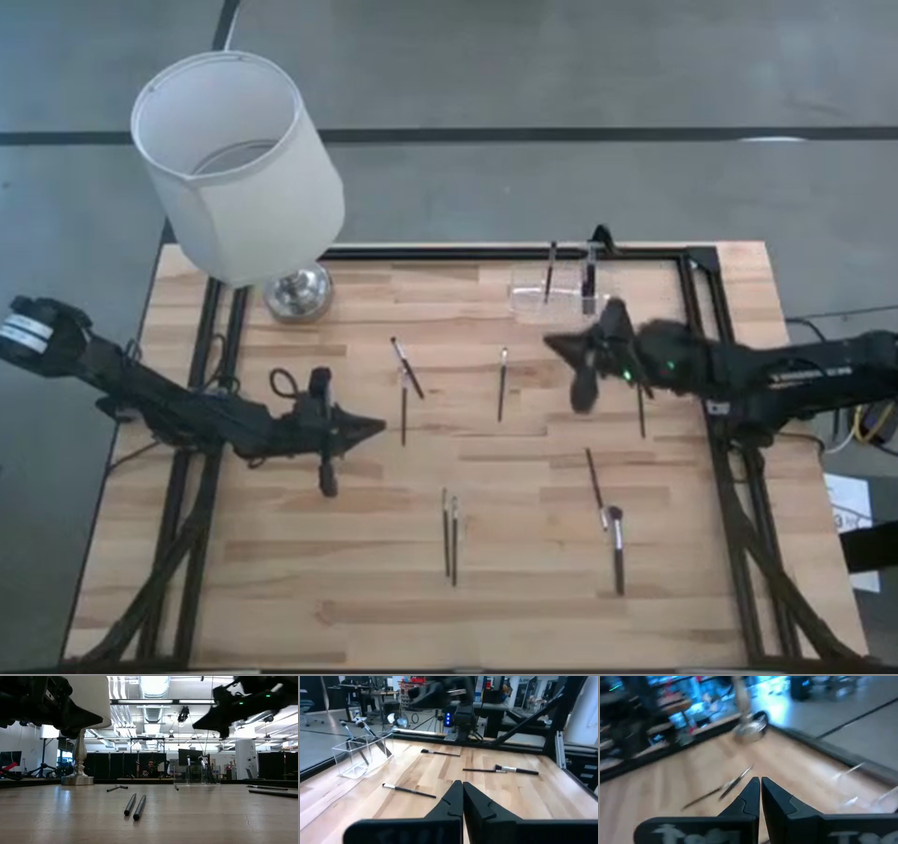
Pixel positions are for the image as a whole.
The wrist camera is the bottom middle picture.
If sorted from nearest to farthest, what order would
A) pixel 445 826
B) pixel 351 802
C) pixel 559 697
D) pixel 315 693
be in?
pixel 445 826, pixel 351 802, pixel 559 697, pixel 315 693

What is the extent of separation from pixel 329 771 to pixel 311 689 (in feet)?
15.087

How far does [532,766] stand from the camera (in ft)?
1.734

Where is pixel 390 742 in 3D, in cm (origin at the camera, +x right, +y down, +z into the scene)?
(-26.1, -8.2, 65.2)

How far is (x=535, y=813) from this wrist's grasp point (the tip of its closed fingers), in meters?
0.289

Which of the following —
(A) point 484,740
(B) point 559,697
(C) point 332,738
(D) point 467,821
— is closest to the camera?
(D) point 467,821

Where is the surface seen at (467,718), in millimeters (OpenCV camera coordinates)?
(69, -171, 606)

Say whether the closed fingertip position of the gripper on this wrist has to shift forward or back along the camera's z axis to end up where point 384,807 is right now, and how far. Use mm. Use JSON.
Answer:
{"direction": "forward", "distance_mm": 197}

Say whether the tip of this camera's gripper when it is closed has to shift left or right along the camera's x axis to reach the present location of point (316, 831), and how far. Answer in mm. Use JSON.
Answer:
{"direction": "left", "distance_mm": 232}

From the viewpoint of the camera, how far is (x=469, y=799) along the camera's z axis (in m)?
0.082

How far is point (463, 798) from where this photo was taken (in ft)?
0.277

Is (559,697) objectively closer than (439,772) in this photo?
No

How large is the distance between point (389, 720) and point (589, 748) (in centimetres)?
318.4

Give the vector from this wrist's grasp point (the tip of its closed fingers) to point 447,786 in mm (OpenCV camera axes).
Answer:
(-17, 44, 281)

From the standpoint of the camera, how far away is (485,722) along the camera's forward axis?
953 mm

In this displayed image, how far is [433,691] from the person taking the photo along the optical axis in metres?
0.342

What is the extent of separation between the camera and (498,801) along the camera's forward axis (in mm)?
348

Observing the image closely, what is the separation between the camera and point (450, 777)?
0.432 meters

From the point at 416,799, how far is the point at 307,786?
0.265m

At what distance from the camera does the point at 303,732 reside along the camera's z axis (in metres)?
3.164

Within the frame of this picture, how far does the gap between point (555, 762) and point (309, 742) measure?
374.6 cm

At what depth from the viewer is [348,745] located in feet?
1.416

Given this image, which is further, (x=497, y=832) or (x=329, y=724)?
(x=329, y=724)

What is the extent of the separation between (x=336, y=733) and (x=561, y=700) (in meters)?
3.957

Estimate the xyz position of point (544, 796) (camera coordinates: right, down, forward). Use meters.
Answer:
(0.235, 0.089, 0.374)

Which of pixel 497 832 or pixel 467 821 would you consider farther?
pixel 467 821

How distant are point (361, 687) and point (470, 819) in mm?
4499
